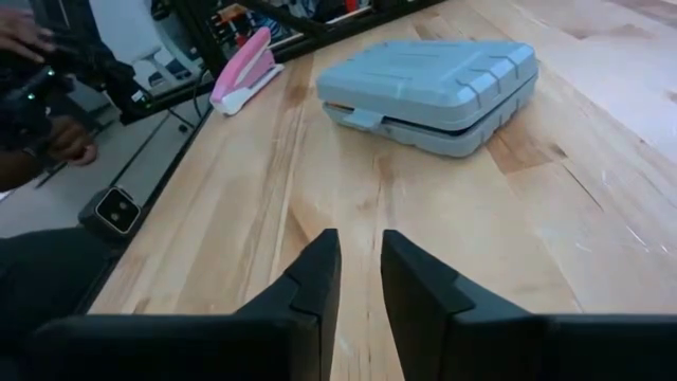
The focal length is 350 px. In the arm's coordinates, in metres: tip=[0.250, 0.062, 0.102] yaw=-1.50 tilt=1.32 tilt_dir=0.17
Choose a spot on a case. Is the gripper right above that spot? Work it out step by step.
Case: pixel (428, 93)
Spot straight below the gripper: below the image
Offset right in the image: about 0.048 m
Offset up in the image: about 0.185 m
Image right, in the arm's axes = (cos(yaw), sin(yaw)) = (cos(-1.50), sin(-1.50)) = (0.071, -0.997)
Image up, in the arm's axes = (-sin(yaw), cos(yaw)) = (0.997, 0.071)
Move = offset right * image right + offset up * image up = 0.048 * (0.071, -0.997) + 0.185 * (0.997, 0.071) = (0.188, -0.035) m
Goal = tip + move = (0.250, 0.062) + (0.188, -0.035) = (0.438, 0.027) m
Length of the move = sqrt(0.188^2 + (-0.035)^2) = 0.191 m
Lined up (within 0.02 m)? 0.191 >= 0.02, so no
